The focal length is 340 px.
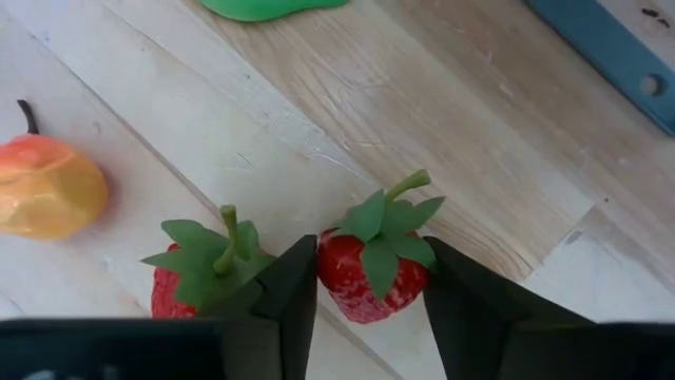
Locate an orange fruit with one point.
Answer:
[47, 190]

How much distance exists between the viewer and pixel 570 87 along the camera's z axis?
11.4 centimetres

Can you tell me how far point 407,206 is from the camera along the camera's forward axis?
0.349 feet

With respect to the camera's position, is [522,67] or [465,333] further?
[522,67]

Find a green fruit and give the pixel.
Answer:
[268, 8]

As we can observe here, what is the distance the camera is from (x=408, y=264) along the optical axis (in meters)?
0.09

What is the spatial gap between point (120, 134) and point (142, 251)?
4.2 centimetres

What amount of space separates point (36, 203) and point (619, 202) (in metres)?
0.18

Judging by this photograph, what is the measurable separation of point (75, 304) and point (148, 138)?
0.06 metres

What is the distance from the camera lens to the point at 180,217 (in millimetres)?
118

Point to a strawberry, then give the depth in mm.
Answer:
(371, 263), 89 mm

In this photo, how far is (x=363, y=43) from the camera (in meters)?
0.12

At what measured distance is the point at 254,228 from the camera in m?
0.12

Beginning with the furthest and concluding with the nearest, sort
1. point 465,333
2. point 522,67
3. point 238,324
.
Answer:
1. point 522,67
2. point 465,333
3. point 238,324

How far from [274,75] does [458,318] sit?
0.09 metres

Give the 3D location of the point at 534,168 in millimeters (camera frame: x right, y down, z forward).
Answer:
(66, -8, 115)

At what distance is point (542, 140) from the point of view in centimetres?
11.5

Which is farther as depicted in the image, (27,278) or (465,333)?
(27,278)

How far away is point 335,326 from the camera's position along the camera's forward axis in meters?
0.12

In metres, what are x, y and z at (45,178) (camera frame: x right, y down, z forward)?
(-0.082, -0.003, 0.095)
